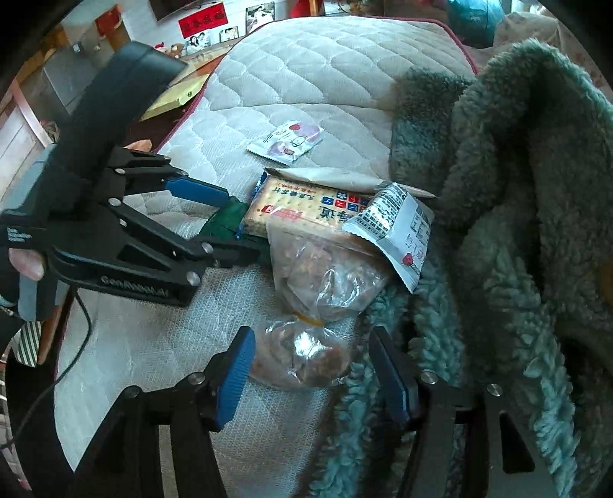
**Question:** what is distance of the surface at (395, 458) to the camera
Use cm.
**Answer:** approx. 9.6 cm

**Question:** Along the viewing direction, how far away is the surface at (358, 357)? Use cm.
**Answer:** approx. 14.5 cm

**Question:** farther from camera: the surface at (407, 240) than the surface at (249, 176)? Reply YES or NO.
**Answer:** NO

